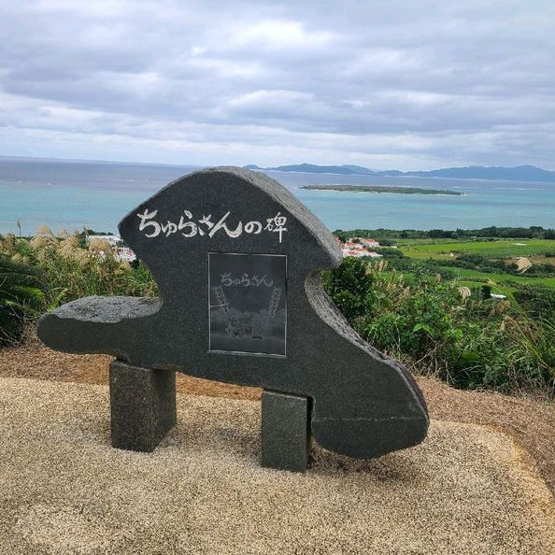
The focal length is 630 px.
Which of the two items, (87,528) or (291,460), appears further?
(291,460)

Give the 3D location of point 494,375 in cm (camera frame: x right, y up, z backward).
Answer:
(228, -103, -663)

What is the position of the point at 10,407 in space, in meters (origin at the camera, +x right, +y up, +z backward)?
(-2.26, -1.11, -5.30)

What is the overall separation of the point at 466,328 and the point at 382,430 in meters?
3.57

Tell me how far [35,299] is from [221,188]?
14.2 feet

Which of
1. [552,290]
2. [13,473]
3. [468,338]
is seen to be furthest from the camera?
[552,290]

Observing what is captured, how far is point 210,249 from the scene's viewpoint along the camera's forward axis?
412cm

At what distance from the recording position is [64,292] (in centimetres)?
737

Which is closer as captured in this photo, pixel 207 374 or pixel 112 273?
pixel 207 374

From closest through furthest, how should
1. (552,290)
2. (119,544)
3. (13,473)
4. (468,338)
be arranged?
(119,544), (13,473), (468,338), (552,290)

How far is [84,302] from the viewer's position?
472 cm

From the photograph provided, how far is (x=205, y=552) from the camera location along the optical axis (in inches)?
135

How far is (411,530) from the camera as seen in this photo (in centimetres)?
371

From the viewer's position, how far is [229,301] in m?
4.19

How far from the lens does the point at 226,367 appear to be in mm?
4280

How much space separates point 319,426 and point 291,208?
1.45 m

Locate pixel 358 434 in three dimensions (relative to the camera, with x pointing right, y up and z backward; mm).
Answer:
(531, -1029, -4141)

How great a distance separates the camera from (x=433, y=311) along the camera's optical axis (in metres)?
6.93

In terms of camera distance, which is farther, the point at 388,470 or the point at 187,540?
the point at 388,470

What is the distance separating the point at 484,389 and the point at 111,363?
4.01 m

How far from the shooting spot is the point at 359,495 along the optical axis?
4.04 meters

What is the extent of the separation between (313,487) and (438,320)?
3.28m

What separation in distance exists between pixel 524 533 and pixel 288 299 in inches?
77.9
